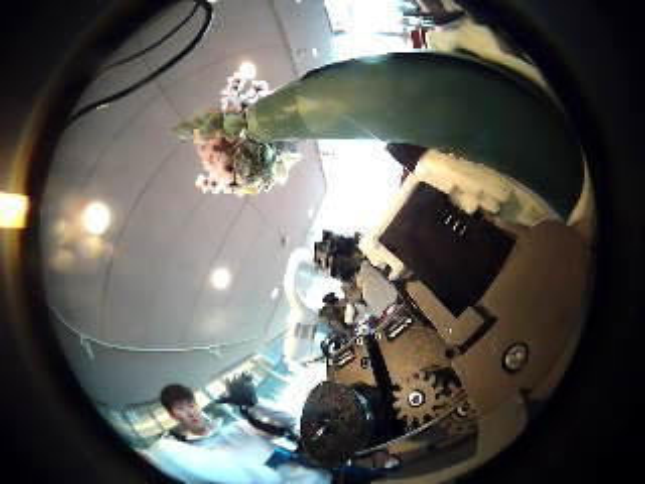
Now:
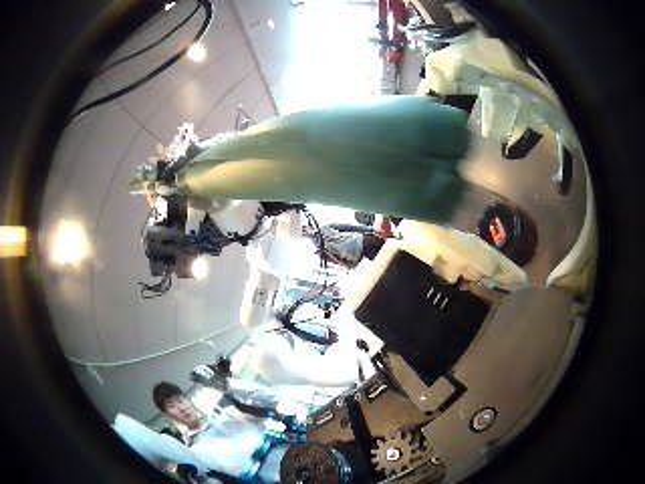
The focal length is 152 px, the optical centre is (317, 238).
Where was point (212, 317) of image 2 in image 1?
[227, 327]
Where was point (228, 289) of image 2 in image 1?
[248, 303]
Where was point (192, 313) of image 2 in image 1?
[208, 319]
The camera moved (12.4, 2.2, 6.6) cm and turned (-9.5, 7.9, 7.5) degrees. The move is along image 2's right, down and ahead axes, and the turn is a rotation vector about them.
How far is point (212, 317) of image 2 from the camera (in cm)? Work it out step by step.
In image 1: (227, 327)
Lens distortion: too large to triangulate
Depth ≈ 197.0 cm
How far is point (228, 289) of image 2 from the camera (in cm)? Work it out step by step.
In image 1: (248, 303)
Lens distortion: too large to triangulate
Depth ≈ 232.3 cm
